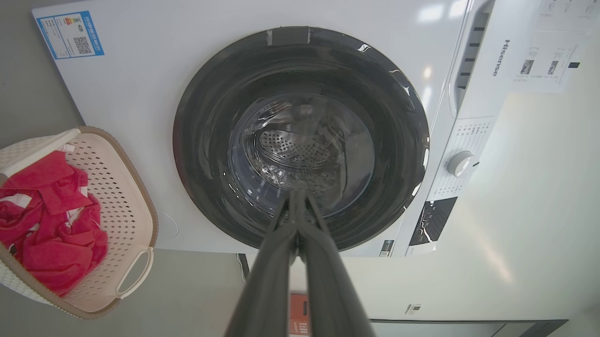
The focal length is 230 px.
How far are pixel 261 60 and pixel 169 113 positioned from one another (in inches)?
8.74

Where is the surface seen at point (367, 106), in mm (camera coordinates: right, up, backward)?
(119, 131, -418)

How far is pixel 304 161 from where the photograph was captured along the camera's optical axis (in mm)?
555

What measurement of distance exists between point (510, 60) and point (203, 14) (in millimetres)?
512

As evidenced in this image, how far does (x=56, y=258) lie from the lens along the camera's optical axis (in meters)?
0.385

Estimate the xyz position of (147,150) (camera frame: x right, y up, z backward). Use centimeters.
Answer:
(-34.6, 6.0, -50.7)

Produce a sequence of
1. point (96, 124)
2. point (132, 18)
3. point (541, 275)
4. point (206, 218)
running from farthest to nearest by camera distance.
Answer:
point (541, 275) → point (206, 218) → point (96, 124) → point (132, 18)

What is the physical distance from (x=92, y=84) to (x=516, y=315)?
208.9 cm

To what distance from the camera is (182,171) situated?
0.489 meters

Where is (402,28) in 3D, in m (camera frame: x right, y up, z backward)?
(0.158, 0.235, -0.355)

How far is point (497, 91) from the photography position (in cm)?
39.8

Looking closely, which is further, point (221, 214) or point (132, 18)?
point (221, 214)

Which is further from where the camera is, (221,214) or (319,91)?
(221,214)

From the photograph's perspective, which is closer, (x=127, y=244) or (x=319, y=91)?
(x=319, y=91)

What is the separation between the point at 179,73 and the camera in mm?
411

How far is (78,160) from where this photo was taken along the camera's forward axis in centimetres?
44.0

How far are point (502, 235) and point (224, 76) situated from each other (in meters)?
1.074

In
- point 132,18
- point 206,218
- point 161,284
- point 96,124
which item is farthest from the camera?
point 161,284

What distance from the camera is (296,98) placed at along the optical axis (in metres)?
0.450

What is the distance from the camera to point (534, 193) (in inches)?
28.58

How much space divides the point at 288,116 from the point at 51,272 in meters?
0.525

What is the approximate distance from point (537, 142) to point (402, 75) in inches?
20.79

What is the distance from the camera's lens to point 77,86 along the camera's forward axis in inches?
17.01
